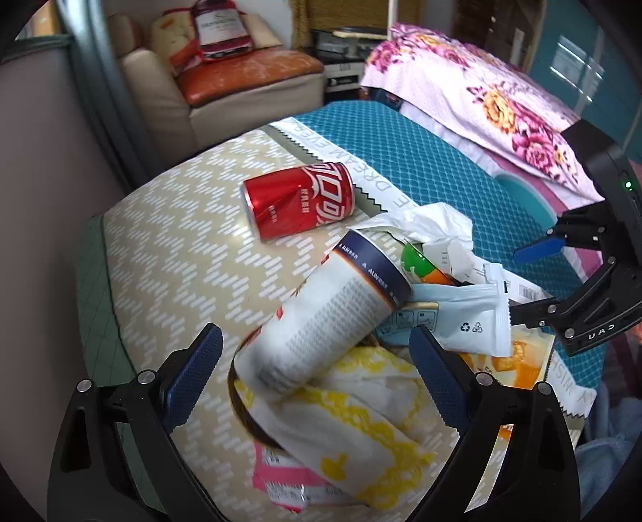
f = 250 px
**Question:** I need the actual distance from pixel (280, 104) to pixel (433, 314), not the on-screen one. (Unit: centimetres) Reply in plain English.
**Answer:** approx 110.7 centimetres

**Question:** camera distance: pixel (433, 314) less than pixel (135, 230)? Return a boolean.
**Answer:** true

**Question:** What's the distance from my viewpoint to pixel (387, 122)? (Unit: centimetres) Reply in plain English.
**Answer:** Roughly 36.4 centimetres from the viewpoint.

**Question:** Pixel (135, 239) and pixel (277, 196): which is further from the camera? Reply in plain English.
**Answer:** Pixel (135, 239) is more distant.

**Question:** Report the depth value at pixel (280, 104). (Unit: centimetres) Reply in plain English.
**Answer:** The depth is 93.9 centimetres.

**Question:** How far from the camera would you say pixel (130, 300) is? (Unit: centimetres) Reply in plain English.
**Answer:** Pixel (130, 300) sits about 20.1 centimetres away.

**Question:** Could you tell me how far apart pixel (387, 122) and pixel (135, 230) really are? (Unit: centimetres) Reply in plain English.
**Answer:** It's about 41.7 centimetres.

